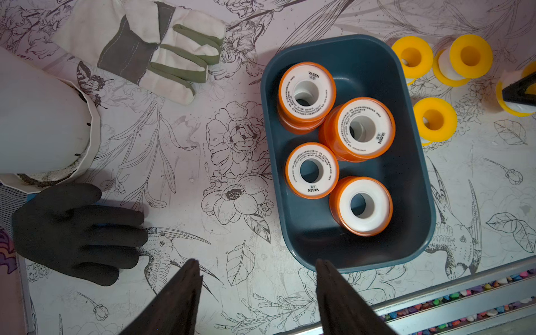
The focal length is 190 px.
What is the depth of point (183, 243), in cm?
27.5
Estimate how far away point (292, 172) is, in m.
0.251
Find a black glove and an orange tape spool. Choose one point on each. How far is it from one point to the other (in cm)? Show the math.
Black glove: pixel (60, 239), depth ≈ 25.0 cm
Orange tape spool: pixel (358, 128), depth ≈ 25.3 cm
Difference across the image ≈ 42.2 cm
Depth difference = 25.3 − 25.0 = 0.3 cm
Straight-line distance = √(difference across the image² + depth difference²) = √(42.2² + 0.3²) = 42.2 cm
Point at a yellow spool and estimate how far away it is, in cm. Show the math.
Location: (432, 109)
Edge pixels: (431, 97), (442, 141)
Span in pixels = √((442 − 431)² + (141 − 97)²) = 45 px
True span ≈ 5.8 cm
Distance from the camera = focal length × true span ÷ span in pixels = 190 × 5.8 ÷ 45 = 24.5 cm
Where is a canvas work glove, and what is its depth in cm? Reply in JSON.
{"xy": [155, 42], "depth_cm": 29.8}
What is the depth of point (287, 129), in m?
0.271
